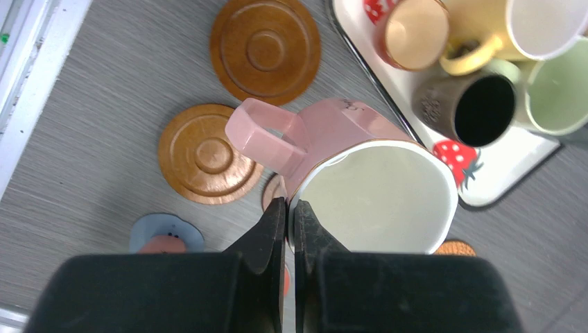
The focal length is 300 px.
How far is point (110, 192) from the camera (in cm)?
31.5
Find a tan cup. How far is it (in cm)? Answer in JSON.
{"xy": [411, 36], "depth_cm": 26.8}
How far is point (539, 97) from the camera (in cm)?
29.5
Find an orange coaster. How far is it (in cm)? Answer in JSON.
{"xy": [209, 173], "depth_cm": 32.2}
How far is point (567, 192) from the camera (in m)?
0.44
